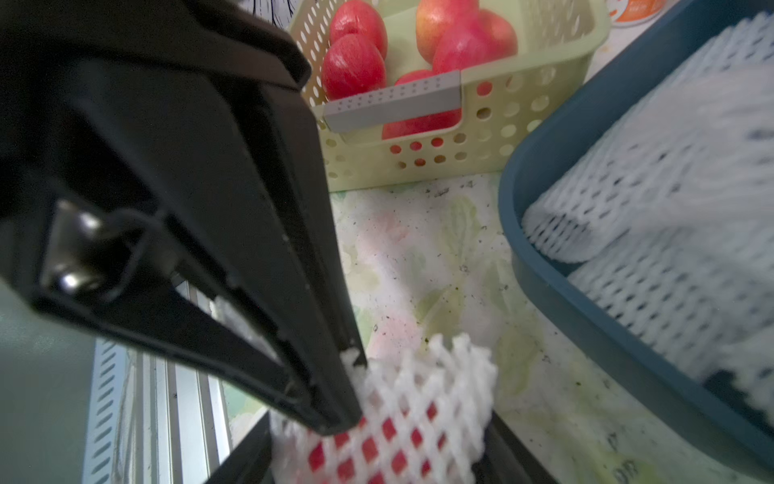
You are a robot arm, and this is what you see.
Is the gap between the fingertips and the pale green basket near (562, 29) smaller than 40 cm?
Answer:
yes
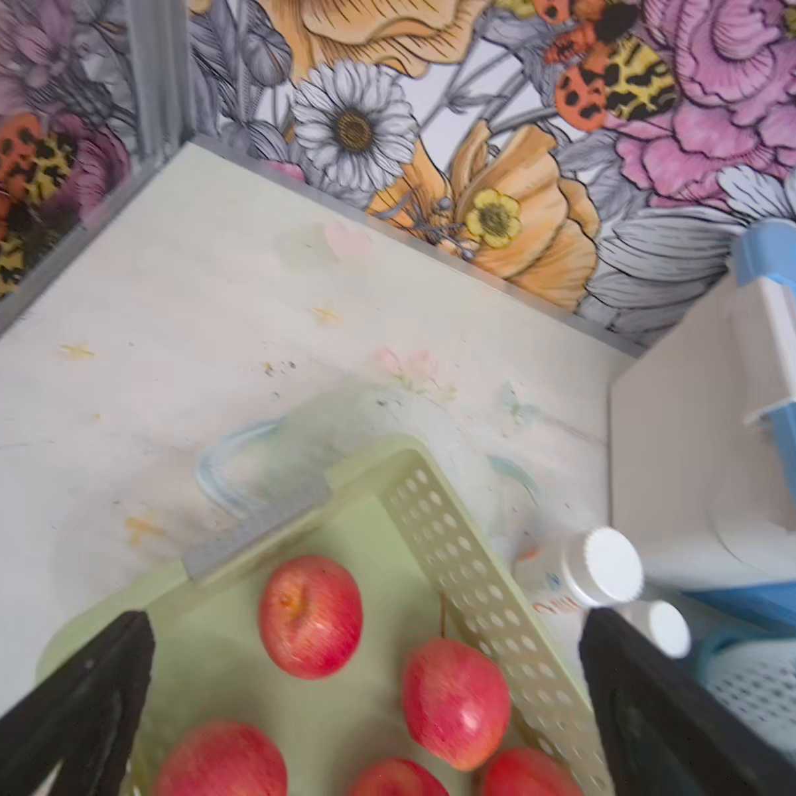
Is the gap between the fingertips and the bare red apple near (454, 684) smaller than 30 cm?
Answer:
yes
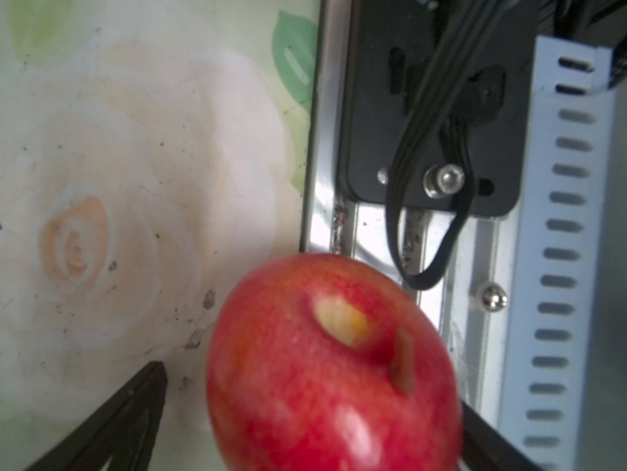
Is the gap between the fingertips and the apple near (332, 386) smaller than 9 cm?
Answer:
yes
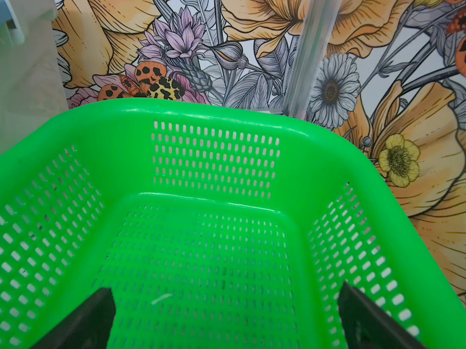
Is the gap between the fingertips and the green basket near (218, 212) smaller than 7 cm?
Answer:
no
